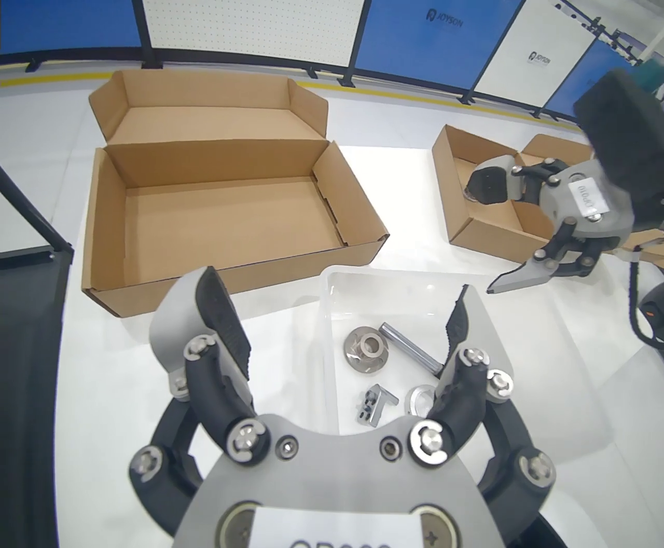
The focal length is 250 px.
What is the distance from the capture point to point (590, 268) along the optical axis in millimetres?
185

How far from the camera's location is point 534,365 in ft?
1.132

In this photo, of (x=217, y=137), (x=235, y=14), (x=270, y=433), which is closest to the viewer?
(x=270, y=433)

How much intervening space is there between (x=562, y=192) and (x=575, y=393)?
32.7 centimetres

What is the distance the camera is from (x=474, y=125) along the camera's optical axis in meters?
2.064

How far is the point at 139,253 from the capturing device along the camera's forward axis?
1.017ft

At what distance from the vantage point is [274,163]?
1.344 feet

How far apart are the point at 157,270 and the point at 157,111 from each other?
311 millimetres

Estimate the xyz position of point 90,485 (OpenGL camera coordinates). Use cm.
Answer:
(-20.7, -18.3, -19.3)

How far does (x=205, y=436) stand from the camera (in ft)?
0.772

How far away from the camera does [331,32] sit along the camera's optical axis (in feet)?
4.996

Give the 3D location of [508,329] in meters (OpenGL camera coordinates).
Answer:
(0.275, -0.081, -0.368)

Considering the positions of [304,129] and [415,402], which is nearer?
[415,402]

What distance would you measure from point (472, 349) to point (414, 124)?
2176 millimetres

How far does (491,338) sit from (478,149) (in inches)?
25.83

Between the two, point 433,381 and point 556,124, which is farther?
point 556,124

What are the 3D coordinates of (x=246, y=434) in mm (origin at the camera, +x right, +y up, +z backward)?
(-20, -40, -61)

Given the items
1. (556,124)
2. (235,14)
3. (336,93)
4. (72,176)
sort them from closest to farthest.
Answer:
1. (72,176)
2. (235,14)
3. (336,93)
4. (556,124)

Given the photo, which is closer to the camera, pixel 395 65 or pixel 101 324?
pixel 101 324

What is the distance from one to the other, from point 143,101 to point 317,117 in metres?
0.312

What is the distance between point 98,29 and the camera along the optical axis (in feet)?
3.606

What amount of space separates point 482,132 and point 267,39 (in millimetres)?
1801

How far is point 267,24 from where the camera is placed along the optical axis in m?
1.387
